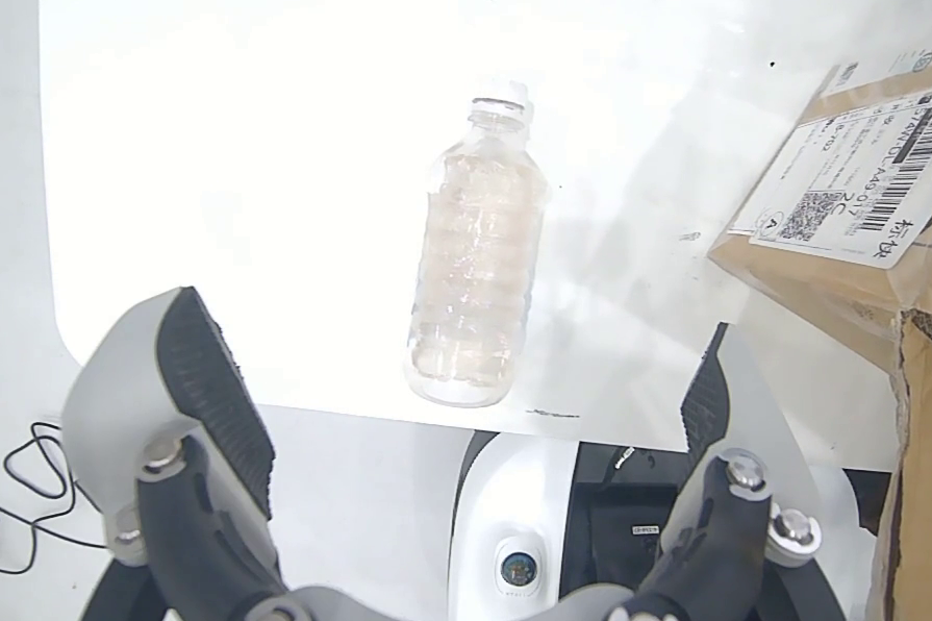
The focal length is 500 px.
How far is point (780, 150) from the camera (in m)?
0.292
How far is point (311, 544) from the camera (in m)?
1.086
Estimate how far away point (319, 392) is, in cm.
34.7
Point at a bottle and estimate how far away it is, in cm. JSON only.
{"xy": [474, 259], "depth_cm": 27.1}
